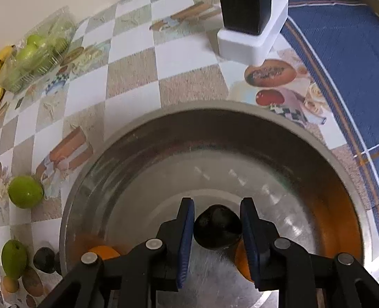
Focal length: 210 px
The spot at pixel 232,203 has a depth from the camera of 15.6 cm.
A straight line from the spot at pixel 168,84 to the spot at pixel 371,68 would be 23.3 cm long.
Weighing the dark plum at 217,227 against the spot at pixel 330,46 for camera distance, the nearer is the dark plum at 217,227.
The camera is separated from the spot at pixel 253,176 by 15.7 cm.
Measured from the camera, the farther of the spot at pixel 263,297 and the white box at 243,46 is the white box at 243,46.
